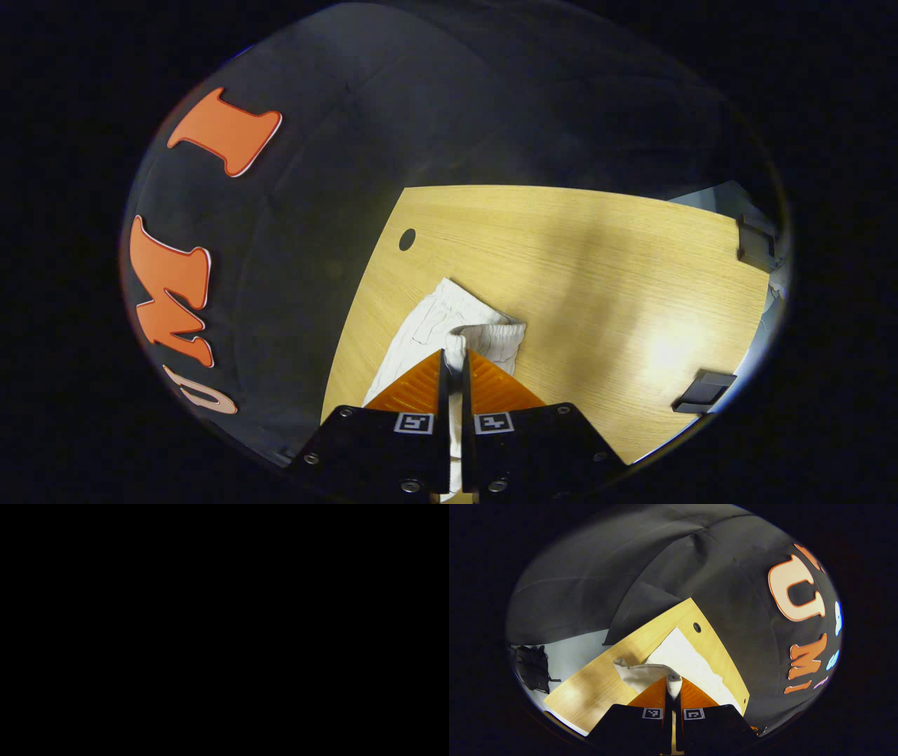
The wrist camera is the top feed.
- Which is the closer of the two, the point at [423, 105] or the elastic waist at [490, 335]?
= elastic waist at [490, 335]
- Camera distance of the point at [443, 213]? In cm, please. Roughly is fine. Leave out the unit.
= 41
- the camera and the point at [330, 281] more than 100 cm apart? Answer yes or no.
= no
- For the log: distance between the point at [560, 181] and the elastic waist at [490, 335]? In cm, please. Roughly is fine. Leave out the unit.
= 59
